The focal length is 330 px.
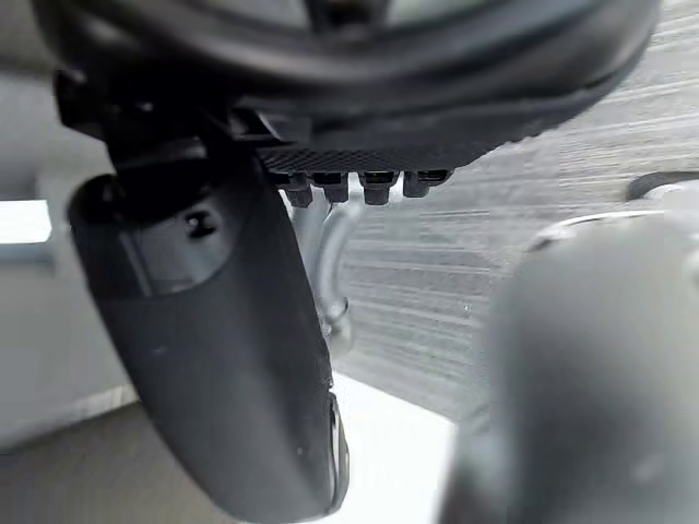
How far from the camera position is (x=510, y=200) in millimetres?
573

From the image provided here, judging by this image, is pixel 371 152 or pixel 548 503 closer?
pixel 371 152

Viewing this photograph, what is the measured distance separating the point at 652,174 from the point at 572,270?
0.465 metres

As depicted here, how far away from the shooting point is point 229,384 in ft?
0.178

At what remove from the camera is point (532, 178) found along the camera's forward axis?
0.546 m

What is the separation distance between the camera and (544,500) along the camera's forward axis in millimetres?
90

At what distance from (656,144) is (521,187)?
0.177 metres

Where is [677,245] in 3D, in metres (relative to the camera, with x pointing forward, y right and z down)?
(0.149, 0.149, -0.010)

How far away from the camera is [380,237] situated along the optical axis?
75.8 centimetres

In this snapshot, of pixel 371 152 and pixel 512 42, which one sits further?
pixel 371 152

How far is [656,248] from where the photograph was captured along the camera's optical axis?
0.475ft

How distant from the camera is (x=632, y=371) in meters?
0.106

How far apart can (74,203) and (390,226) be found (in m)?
0.703

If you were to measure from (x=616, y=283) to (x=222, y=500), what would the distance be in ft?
0.505

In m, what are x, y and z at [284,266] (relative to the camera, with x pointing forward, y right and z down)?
(0.062, -0.013, 0.000)

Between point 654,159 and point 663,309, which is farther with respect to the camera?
point 654,159

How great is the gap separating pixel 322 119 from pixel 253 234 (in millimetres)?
22

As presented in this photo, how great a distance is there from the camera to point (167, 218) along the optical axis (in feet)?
0.153

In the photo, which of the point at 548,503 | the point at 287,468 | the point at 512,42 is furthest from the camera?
the point at 548,503

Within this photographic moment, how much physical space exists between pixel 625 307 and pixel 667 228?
2.69 inches

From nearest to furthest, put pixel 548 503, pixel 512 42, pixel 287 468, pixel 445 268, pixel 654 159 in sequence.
pixel 512 42
pixel 287 468
pixel 548 503
pixel 654 159
pixel 445 268

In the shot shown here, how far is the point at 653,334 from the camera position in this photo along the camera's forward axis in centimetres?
11.5

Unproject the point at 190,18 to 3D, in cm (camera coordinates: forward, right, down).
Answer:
(4.3, -2.2, -3.3)
